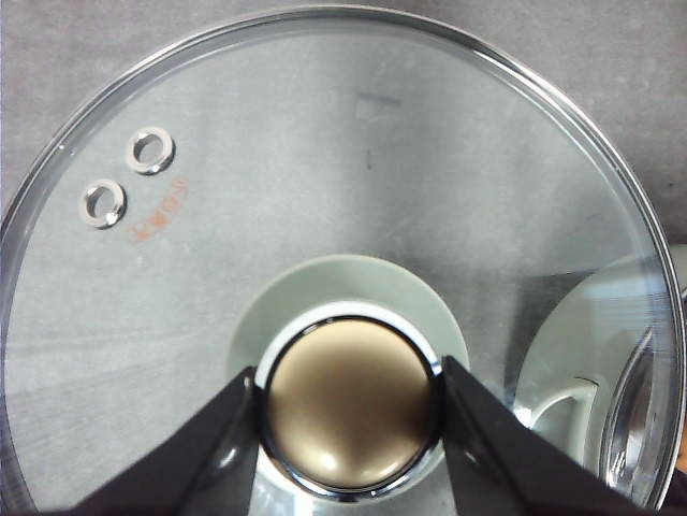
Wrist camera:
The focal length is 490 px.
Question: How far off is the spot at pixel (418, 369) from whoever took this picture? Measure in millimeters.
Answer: Roughly 114 mm from the viewpoint.

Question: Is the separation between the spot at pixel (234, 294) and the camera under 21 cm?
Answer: no

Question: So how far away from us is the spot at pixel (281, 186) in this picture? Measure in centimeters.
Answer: It's roughly 38.6 cm from the lens.

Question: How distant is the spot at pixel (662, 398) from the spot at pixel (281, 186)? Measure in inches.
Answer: Just about 11.5 in.

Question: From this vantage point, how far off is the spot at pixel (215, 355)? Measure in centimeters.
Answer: Roughly 37.4 cm from the viewpoint.

